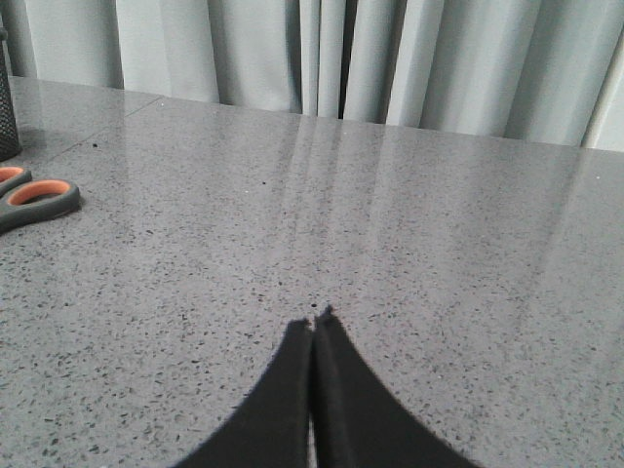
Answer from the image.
In the left-right direction, the scissors near column 29, row 202 is displaced from the claw by 194 millimeters left.
Along the tool axis, the scissors near column 29, row 202 sits beyond the tool tip by 220 millimeters.
